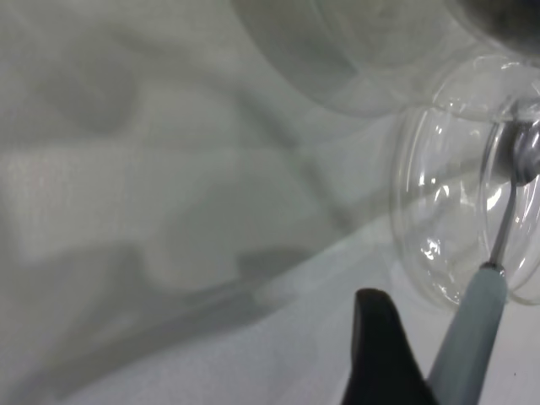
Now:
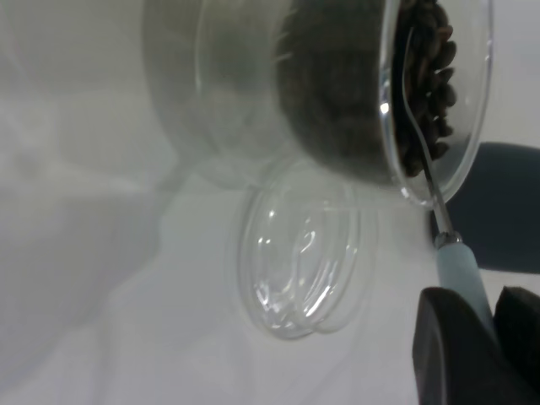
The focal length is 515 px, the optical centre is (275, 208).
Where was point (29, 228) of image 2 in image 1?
[111, 246]
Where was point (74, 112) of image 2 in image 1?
[123, 79]
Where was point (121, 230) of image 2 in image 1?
[232, 213]
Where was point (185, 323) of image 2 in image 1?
[343, 299]
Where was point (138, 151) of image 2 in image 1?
[226, 104]
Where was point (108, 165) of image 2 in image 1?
[190, 137]
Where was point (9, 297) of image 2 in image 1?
[114, 333]
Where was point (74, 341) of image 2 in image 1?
[211, 358]
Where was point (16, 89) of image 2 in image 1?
[32, 72]
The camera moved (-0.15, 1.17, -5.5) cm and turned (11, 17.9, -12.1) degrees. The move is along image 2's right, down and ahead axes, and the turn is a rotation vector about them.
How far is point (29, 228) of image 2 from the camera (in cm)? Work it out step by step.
In image 1: (111, 246)
Lens distortion: small
Without the rotation = (111, 246) rotated by (-11, -17.9, 12.1) degrees = (-119, 301)
Parallax in x = -119 - 29 = -148 px
Pixels from centre = -119 - 275 = -394 px
Depth = (focal length × move right - pixels from centre × move ahead) / parallax = (515 × (-0.15) - (-394) × (-5.5)) / (-148) = (-77.25 - 2167) / (-148) = -2244.25 / (-148) = 15.2 cm
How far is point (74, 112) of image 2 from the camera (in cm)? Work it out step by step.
In image 1: (123, 79)
Lens distortion: small
Without the rotation = (123, 79) rotated by (-11, -17.9, 12.1) degrees = (-40, 119)
Parallax in x = -40 - 74 = -114 px
Pixels from centre = -40 - 275 = -315 px
Depth = (focal length × move right - pixels from centre × move ahead) / parallax = (515 × (-0.15) - (-315) × (-5.5)) / (-114) = (-77.25 - 1732.5) / (-114) = -1809.75 / (-114) = 15.9 cm
